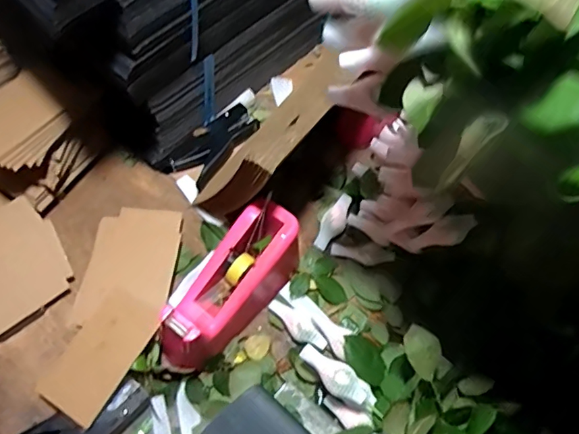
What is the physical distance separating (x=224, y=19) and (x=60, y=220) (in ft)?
1.088

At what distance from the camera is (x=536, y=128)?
24.6 cm

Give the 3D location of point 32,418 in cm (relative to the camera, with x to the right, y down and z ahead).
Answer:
(-28.2, 22.2, 54.5)

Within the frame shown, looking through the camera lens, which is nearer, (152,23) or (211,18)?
(152,23)

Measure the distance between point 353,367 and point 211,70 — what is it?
40.8 cm

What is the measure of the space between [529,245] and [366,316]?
213mm

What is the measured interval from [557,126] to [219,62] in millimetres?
491

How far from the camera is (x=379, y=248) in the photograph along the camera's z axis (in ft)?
2.062

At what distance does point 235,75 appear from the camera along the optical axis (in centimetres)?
69.2

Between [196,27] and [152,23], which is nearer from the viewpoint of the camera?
[152,23]

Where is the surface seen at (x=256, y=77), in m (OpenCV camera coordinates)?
(-0.049, -0.209, 0.740)

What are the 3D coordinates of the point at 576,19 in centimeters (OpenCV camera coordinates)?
(13.6, -9.4, 23.6)

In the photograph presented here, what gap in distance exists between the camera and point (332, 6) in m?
0.328

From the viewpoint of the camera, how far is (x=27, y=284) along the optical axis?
1.957 ft

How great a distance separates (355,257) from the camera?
0.640m

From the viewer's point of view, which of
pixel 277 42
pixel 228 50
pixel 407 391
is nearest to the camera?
pixel 407 391

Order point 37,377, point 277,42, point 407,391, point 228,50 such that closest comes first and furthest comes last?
point 407,391
point 37,377
point 228,50
point 277,42

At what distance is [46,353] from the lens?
1.875 feet

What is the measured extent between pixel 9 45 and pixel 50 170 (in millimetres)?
173

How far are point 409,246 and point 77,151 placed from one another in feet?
1.450

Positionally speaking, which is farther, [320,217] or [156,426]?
[320,217]

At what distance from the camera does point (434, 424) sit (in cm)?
48.8

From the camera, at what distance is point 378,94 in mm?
392
